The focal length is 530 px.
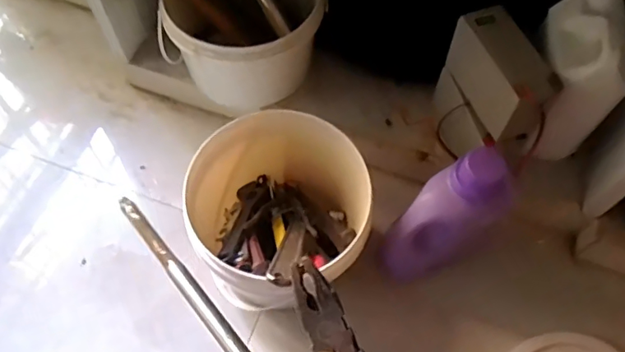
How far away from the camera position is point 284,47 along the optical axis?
30.06 inches

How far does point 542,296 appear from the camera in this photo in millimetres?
792

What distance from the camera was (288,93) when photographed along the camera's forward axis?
0.849 m

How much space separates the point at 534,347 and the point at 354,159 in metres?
0.367

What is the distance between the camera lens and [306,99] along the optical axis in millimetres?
856

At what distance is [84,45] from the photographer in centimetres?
104.7

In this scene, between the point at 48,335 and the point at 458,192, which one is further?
the point at 48,335

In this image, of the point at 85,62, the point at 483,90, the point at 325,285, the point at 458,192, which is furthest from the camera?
the point at 85,62

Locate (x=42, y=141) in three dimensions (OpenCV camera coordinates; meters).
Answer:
(-1.158, -0.150, 2.277)

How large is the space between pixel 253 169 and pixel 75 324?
13.54 inches

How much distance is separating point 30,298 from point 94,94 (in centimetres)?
37.3

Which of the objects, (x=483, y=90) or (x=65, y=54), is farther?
(x=65, y=54)

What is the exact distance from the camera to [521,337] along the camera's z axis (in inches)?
29.11

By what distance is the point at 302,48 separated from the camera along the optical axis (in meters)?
0.794

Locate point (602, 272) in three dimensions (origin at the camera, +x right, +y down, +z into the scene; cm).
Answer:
(44.1, 14.7, 80.8)

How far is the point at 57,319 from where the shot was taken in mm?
772

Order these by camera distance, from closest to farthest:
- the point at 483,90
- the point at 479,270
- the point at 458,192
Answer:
the point at 458,192 < the point at 483,90 < the point at 479,270

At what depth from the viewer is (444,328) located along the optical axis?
74.8 centimetres

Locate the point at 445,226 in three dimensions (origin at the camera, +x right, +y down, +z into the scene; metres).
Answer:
(0.163, 0.062, 0.651)

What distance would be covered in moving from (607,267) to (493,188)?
34.1 centimetres

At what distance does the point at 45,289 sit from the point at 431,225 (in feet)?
1.874

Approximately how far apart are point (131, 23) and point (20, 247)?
0.391 metres

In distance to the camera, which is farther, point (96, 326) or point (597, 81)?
point (96, 326)
